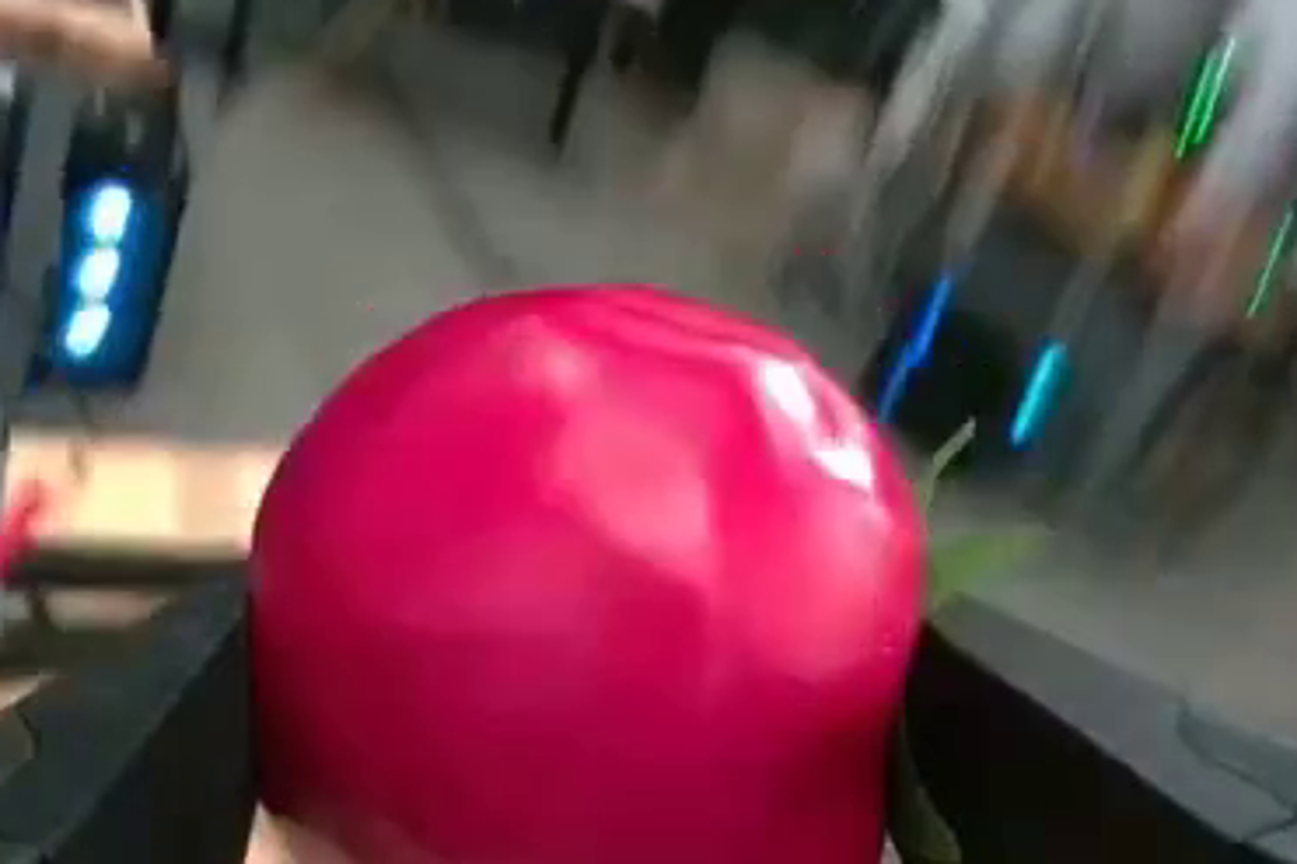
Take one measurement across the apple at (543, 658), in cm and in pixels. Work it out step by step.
True span ~ 5.2 cm
Endpoints: (251, 609), (892, 718)
Span in the image = sqrt((892 - 251)**2 + (718 - 609)**2) = 650 px
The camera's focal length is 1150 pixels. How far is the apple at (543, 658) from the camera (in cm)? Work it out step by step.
Distance from the camera = focal length * true span / span in the image = 1150 * 5.2 / 650 = 9.2 cm
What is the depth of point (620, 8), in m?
4.38
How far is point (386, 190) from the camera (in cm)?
367.7
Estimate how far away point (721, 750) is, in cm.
8.5
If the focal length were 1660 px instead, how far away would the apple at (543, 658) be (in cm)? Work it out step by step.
Distance from the camera = focal length * true span / span in the image = 1660 * 5.2 / 650 = 13.3 cm
